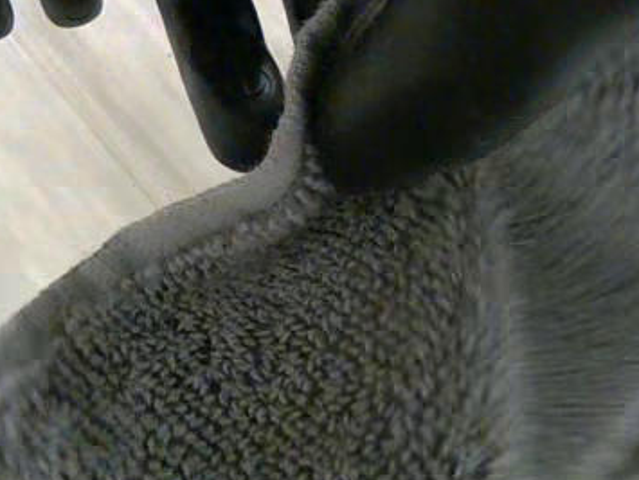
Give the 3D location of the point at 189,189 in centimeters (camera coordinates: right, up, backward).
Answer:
(-12.9, 5.0, -69.3)

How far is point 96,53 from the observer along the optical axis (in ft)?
2.244

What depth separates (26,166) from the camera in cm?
63.8

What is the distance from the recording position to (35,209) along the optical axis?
24.92 inches

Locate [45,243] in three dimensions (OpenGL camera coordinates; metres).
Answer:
(-0.250, -0.003, -0.631)

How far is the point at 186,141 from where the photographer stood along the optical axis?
2.300ft

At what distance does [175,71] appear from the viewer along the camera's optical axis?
2.333 feet

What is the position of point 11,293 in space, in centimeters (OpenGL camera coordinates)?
(-27.3, -4.8, -61.2)

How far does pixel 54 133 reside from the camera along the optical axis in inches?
25.73

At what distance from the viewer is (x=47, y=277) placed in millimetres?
626

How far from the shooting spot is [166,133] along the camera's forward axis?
69.5 cm

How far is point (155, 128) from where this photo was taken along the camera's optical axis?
2.269 ft
